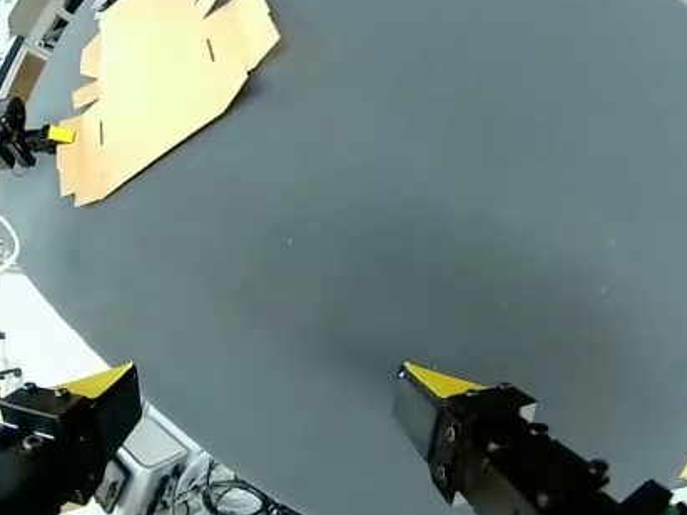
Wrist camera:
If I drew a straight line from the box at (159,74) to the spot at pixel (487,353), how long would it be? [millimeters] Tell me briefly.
approx 457 mm

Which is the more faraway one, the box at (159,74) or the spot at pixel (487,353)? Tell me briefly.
the box at (159,74)

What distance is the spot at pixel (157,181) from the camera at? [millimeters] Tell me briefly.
Maybe 331 mm.

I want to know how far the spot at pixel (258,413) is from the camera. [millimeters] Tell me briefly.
Roughly 275 mm.

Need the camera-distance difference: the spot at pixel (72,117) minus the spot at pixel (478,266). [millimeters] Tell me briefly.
The spot at pixel (72,117) is 154 mm farther back.

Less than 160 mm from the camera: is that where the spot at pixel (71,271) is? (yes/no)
No.

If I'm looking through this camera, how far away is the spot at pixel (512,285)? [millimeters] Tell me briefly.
About 239 mm.

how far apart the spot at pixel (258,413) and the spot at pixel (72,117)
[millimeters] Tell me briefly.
They're about 514 mm apart.

